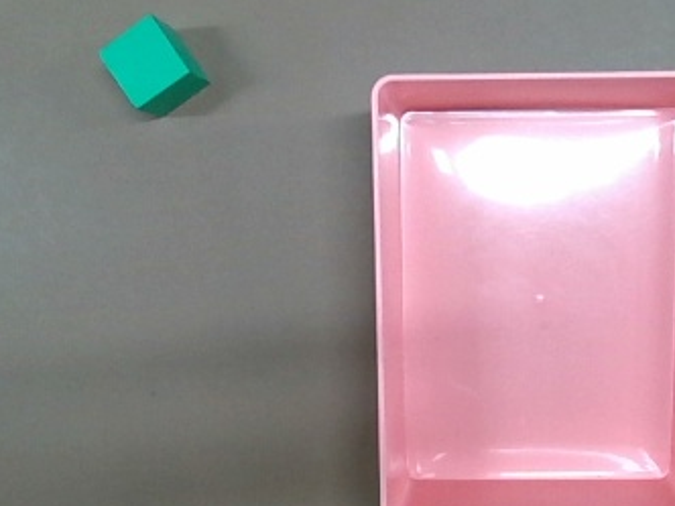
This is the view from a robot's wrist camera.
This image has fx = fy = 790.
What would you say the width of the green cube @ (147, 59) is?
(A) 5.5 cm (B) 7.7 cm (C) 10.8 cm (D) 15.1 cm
(A)
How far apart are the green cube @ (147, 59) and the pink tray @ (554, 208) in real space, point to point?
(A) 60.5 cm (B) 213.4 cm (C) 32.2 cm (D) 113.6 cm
(C)
